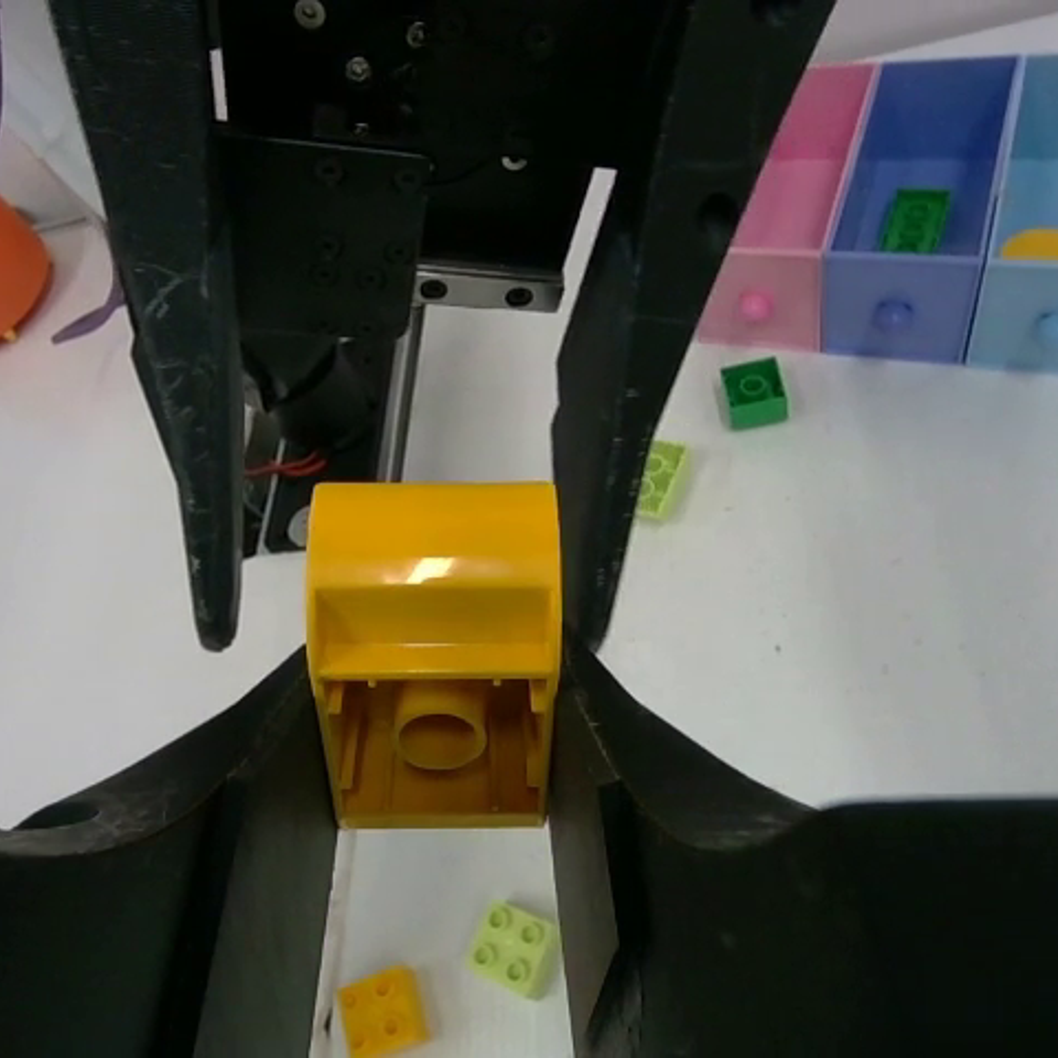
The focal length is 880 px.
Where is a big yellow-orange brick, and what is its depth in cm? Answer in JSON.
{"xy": [382, 1012], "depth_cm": 37.9}
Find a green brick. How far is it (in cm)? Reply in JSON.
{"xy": [514, 946], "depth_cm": 37.5}
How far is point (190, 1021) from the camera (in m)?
0.068
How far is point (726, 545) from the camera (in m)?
0.463
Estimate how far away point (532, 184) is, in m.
0.169
